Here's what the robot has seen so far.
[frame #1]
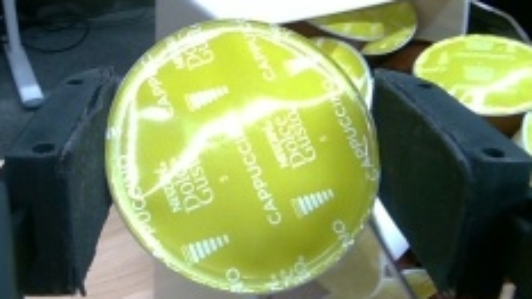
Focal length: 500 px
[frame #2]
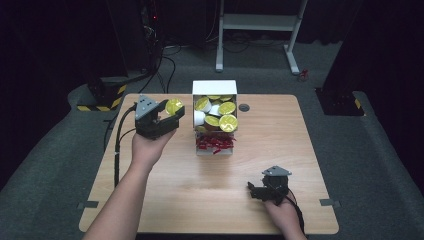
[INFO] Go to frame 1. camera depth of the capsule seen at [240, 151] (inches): 3.3
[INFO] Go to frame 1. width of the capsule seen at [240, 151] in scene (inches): 1.9
